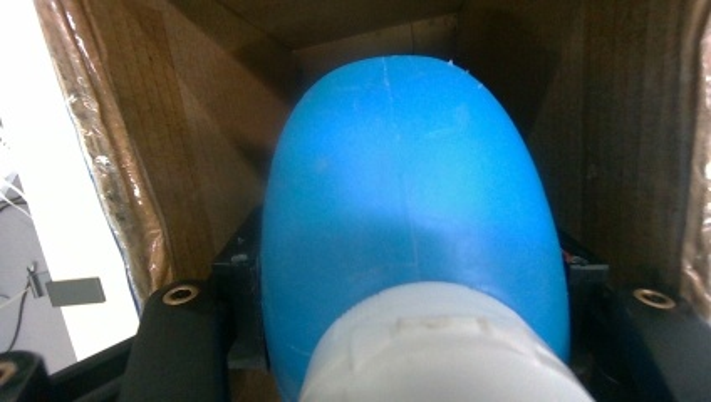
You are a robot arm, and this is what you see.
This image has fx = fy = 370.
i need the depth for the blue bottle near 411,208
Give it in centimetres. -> 6.6
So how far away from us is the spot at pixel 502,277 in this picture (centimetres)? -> 6.7
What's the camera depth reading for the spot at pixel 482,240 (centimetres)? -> 6.7
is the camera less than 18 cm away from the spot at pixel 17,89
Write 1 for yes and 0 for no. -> 0
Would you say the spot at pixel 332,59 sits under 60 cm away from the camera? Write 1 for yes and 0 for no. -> 1
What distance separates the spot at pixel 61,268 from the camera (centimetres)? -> 29.8
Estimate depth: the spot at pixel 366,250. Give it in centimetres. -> 6.6
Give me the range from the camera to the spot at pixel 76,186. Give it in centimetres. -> 27.9
